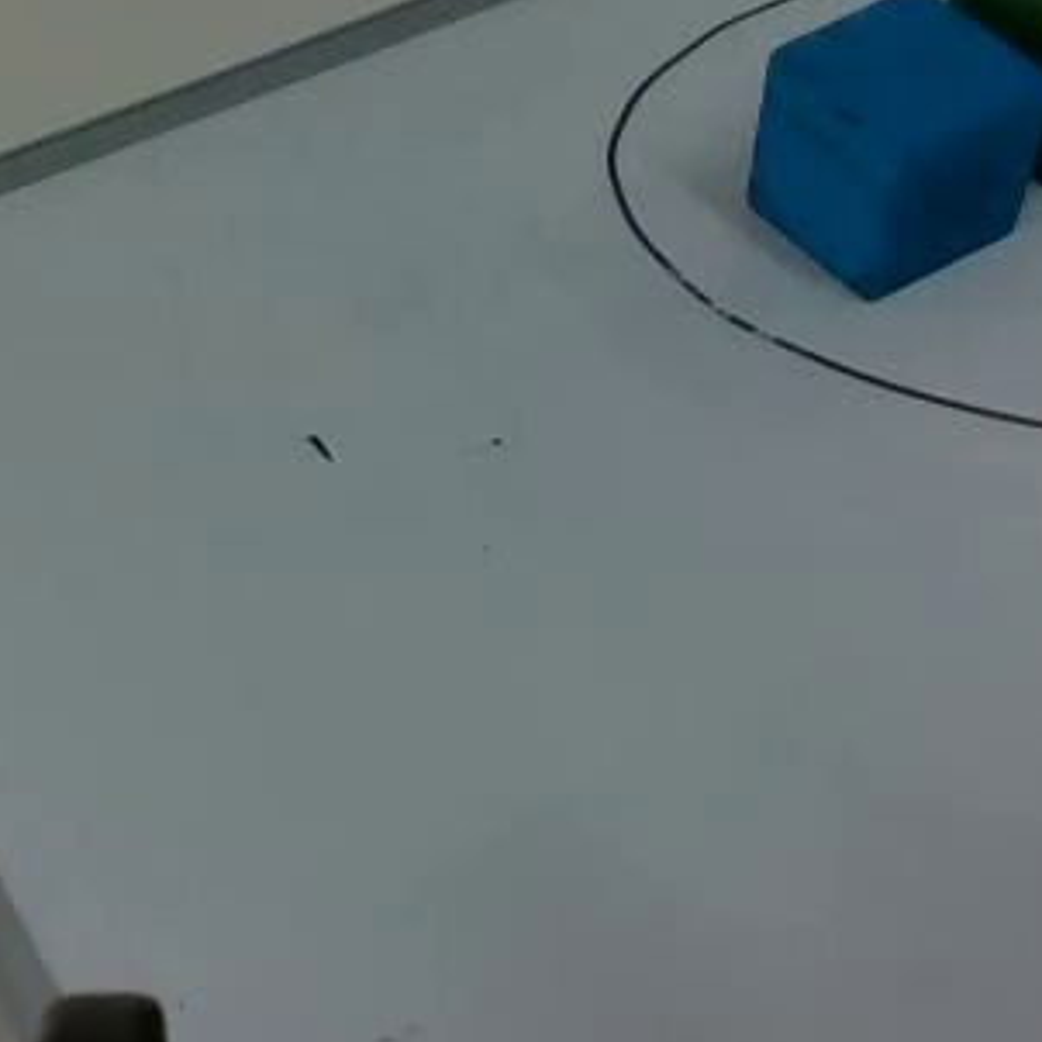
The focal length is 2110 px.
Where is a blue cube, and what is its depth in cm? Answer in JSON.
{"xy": [902, 119], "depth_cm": 51.3}
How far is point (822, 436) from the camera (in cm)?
51.8
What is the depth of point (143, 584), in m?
0.503
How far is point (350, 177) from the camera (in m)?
0.596
